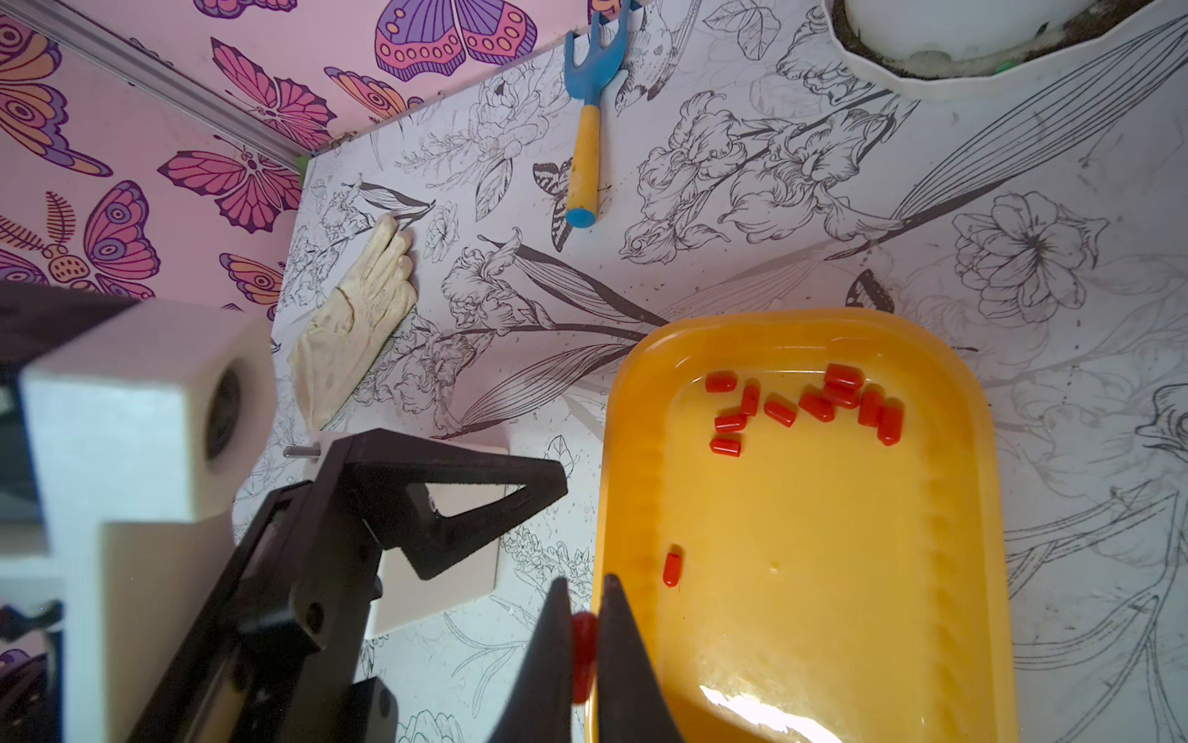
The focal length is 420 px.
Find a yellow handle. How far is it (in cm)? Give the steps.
Location: (583, 176)
Edges: (581, 227), (586, 105)
Span in pixels = sqrt((586 - 581)^2 + (227 - 105)^2) = 122 px
Real span: about 10.4 cm
Distance from the camera = focal length * real span / span in pixels = 420 * 10.4 / 122 = 35.8 cm
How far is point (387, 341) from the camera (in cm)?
47.5
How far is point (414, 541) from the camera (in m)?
0.171
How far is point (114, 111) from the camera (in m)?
0.539
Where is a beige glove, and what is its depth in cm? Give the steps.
Location: (373, 298)
Edges: (298, 406), (409, 243)
Span in pixels = sqrt((409 - 298)^2 + (406 - 243)^2) = 197 px
Real span: about 24.6 cm
Distance from the camera = focal length * real span / span in pixels = 420 * 24.6 / 197 = 52.4 cm
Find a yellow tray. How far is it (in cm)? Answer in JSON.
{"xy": [831, 628], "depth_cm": 22.2}
